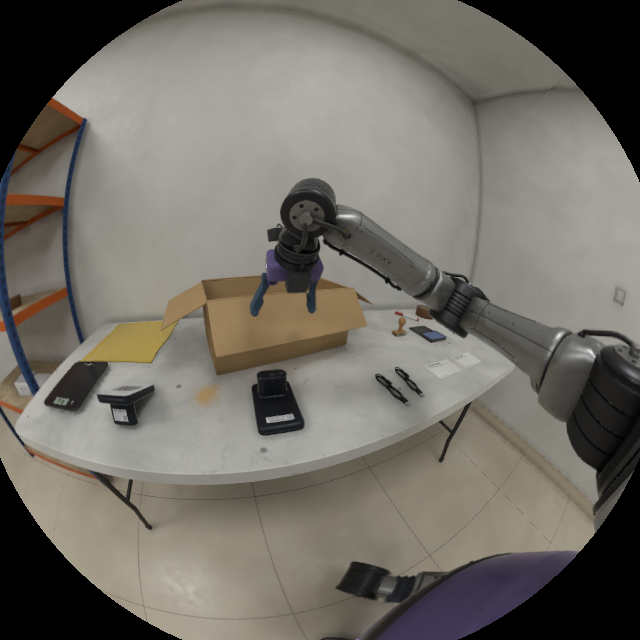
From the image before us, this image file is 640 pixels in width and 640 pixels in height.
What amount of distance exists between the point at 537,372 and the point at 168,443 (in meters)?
0.548

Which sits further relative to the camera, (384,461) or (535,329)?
(384,461)

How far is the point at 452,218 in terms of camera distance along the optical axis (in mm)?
1087

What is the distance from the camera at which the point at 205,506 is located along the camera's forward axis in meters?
0.594

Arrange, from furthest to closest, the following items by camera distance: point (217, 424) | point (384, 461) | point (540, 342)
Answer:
point (384, 461), point (217, 424), point (540, 342)

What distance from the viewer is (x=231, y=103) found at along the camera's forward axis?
0.486 m

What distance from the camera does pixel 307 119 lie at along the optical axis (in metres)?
0.626

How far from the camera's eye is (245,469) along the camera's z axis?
26.0cm

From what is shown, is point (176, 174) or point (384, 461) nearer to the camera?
point (176, 174)

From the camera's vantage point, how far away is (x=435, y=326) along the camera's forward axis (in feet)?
3.124

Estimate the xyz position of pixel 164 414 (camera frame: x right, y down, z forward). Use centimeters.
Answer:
(-32.2, 19.5, 32.0)

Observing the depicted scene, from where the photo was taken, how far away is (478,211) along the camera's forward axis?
45.51 inches

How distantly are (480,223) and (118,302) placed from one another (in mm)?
2319

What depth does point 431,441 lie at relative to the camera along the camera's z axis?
42.43 inches

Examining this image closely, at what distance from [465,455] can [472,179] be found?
1.946m

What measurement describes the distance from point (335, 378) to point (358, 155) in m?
0.967

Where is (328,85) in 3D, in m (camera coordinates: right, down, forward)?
(0.041, -1.140, 0.556)

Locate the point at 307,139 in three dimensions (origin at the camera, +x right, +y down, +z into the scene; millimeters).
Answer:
(-54, -780, 671)

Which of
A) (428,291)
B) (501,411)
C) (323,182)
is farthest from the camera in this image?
(501,411)

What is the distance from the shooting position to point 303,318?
1.674 ft

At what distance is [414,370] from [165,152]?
4.051ft

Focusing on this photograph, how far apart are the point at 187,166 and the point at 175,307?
0.603m
